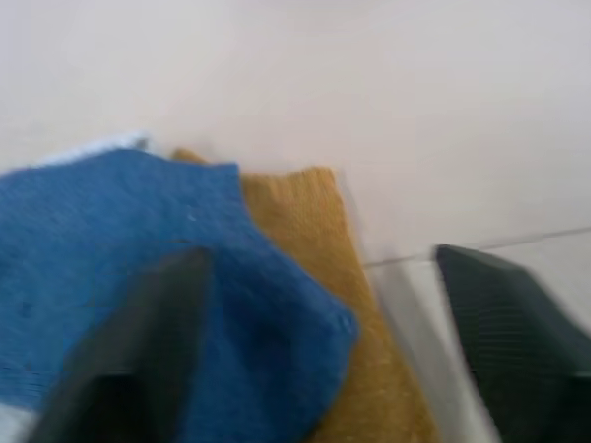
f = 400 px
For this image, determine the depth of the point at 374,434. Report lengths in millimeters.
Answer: roughly 85 millimeters
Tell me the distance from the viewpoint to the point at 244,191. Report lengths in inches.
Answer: roughly 5.4 inches
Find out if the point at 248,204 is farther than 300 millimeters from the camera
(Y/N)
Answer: N
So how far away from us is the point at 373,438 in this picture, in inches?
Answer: roughly 3.3 inches
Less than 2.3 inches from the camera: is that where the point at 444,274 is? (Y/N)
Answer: N
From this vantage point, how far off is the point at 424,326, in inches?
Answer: roughly 4.1 inches
